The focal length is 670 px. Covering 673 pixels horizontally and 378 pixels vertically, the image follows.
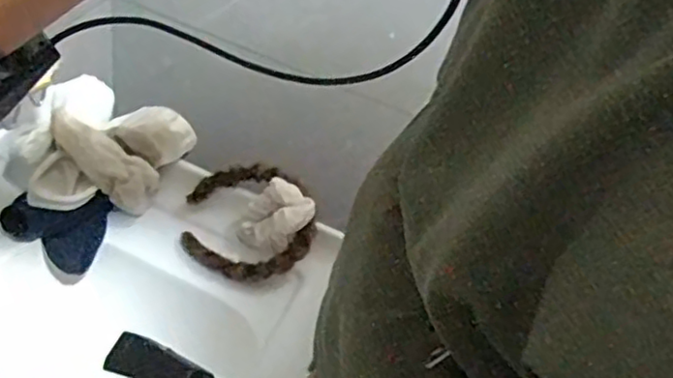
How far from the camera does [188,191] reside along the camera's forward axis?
31.82 inches

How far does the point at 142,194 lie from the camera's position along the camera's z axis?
776mm

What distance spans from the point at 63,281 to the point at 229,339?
0.669ft

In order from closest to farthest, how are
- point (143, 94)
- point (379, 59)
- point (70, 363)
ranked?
point (70, 363) < point (379, 59) < point (143, 94)

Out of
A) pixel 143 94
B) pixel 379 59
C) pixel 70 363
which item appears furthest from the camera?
pixel 143 94

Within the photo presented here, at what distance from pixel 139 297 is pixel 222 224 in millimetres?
133

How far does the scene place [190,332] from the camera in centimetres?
73.0

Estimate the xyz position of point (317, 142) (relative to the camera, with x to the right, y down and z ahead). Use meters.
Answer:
(-0.034, -0.065, 0.965)

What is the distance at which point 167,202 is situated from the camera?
799 millimetres

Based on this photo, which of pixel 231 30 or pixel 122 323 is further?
pixel 231 30

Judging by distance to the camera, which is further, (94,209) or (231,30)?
(231,30)

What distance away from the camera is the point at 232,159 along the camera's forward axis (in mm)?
1013

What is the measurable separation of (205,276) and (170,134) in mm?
175

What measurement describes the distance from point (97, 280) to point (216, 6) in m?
0.38

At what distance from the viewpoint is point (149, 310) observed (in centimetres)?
73.6

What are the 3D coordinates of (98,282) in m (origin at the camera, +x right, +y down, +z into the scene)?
(-0.278, 0.109, 0.740)

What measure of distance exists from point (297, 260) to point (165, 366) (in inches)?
14.37

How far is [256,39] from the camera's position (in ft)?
2.87

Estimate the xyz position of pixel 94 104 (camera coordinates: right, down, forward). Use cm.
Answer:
(-32.4, -11.1, 85.7)

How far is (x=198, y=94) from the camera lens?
0.99 meters

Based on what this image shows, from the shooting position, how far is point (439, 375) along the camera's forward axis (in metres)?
0.33

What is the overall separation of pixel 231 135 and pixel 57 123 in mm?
335
